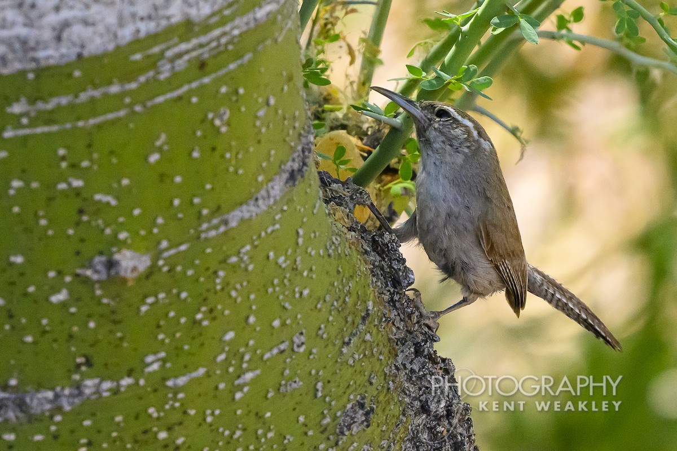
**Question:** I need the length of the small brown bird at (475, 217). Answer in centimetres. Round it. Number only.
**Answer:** 12

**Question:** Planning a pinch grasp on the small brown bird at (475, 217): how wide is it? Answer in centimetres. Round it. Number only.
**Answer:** 3

